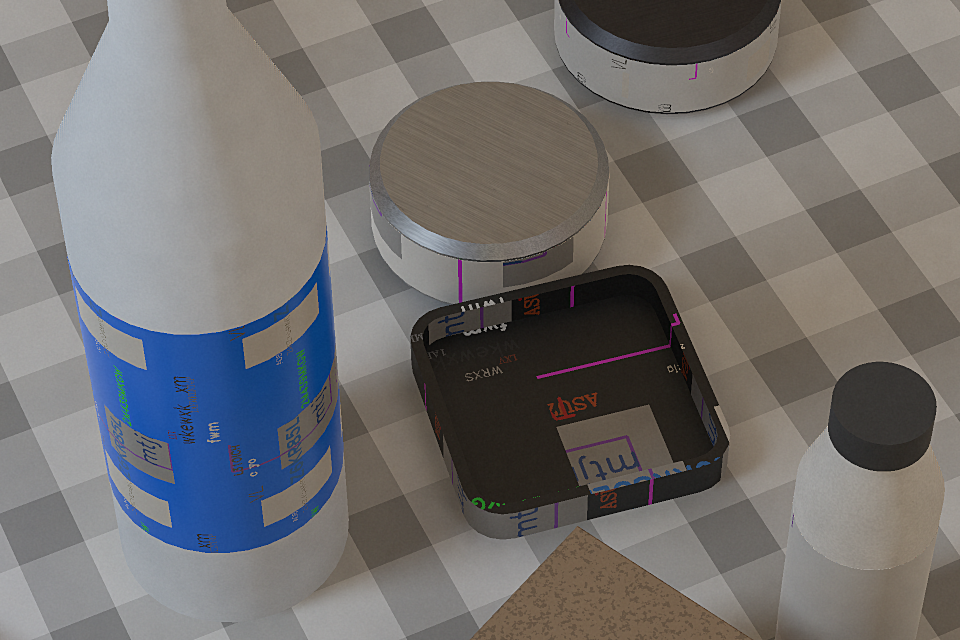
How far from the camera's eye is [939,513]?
2.777 feet

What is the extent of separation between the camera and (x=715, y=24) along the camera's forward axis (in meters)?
1.050

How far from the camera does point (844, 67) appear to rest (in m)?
1.085

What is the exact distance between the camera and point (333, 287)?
1.019 metres

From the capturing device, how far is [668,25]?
1.050 m

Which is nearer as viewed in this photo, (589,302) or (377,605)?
(377,605)

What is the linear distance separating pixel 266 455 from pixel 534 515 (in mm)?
115

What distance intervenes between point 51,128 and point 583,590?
0.328 meters

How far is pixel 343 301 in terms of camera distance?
1.015 m

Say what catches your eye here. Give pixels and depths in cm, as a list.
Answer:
- can [488,191]: 100.0 cm

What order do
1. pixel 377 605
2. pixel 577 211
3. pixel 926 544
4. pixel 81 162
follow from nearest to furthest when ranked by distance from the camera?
pixel 81 162 → pixel 926 544 → pixel 377 605 → pixel 577 211

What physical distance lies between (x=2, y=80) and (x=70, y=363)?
5.57 inches

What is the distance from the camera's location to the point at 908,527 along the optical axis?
837mm

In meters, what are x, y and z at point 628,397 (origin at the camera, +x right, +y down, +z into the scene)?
(0.051, 0.027, 0.983)

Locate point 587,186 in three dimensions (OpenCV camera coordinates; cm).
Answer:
(3.8, -4.7, 100.1)

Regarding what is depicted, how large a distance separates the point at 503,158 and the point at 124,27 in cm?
27.6

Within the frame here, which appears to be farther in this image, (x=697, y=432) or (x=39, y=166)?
(x=39, y=166)

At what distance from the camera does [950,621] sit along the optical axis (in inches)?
36.55
